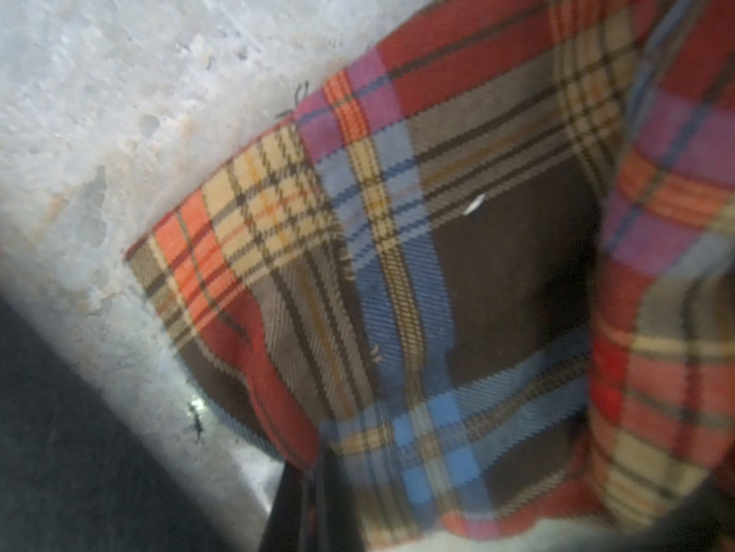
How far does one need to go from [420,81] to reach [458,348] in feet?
0.185

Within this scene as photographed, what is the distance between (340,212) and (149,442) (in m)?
0.078

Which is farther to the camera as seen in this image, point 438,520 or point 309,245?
point 438,520

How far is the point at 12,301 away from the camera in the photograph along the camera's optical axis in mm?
76

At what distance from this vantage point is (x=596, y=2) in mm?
80

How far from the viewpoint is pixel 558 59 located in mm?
80

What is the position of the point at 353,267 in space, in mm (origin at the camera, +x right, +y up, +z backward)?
(-4, 2, -78)

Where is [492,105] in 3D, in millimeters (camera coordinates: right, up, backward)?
(26, 34, -78)

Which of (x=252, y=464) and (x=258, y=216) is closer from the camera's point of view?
(x=258, y=216)

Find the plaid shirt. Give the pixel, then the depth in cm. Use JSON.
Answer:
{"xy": [460, 291], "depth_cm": 8.3}

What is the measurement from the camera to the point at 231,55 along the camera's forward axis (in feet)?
0.254

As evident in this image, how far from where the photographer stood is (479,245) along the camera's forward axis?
8.2 centimetres

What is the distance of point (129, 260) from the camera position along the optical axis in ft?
0.255

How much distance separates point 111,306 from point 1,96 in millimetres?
53

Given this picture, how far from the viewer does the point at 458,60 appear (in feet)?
0.246

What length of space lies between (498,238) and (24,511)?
114mm

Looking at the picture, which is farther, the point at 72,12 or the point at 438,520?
the point at 438,520

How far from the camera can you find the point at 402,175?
0.077 meters
